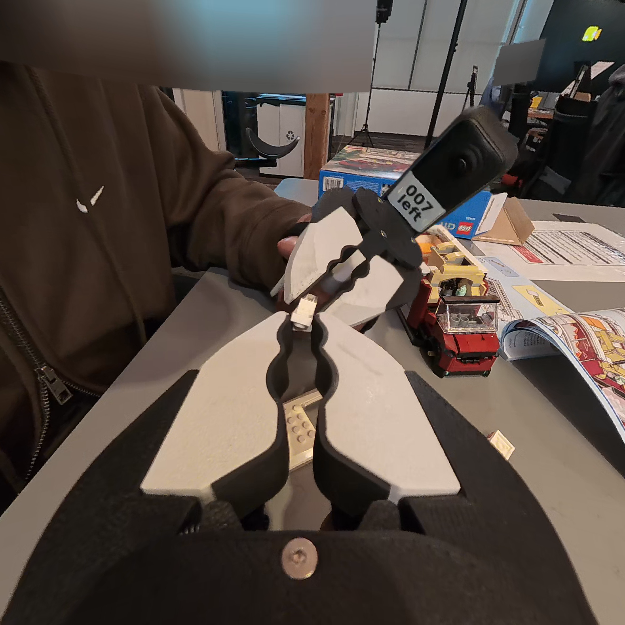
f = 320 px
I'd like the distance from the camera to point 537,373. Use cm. Maybe 29.2 cm.
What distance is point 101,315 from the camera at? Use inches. 10.2 in, roughly.
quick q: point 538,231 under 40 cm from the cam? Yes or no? No
